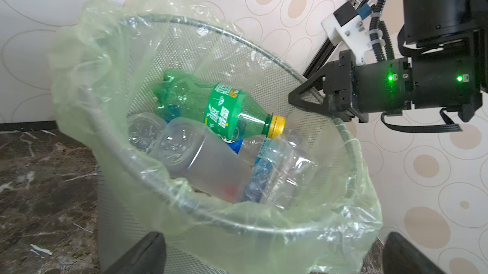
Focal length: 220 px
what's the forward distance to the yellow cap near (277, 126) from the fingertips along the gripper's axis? Around 169 mm.
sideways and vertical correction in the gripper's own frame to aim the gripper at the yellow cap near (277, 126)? Right 7 mm, down 36 mm.
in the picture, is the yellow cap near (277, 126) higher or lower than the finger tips Higher.
